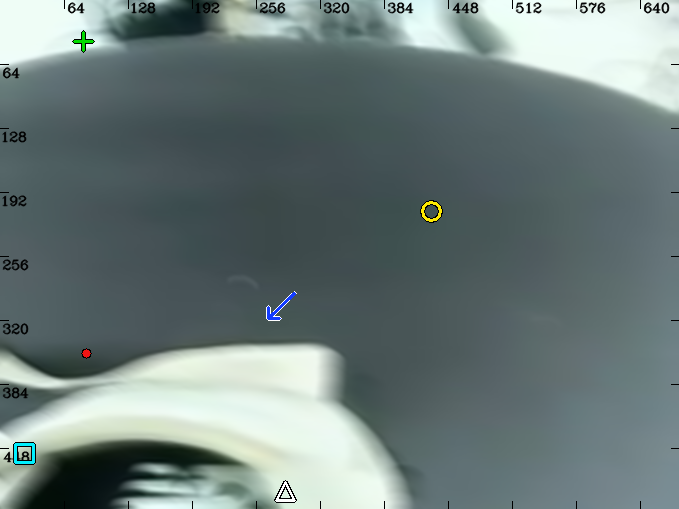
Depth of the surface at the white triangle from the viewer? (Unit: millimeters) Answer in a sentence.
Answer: The estimated depth of the surface at the white triangle from the camera is 107mm.
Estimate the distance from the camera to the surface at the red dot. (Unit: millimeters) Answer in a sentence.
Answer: The camera is separated from the surface at the red dot by 187mm.
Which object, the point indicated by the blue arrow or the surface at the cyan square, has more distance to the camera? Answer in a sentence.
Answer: Out of the point indicated by the blue arrow and the surface at the cyan square, the one further from the camera is the point indicated by the blue arrow.
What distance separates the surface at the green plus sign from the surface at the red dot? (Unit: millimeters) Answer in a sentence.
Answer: The 3D distance between the surface at the green plus sign and the surface at the red dot comes to 927mm.
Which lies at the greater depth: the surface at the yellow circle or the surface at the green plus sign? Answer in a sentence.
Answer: For the surface at the yellow circle versus the surface at the green plus sign, the deeper object is the surface at the green plus sign.
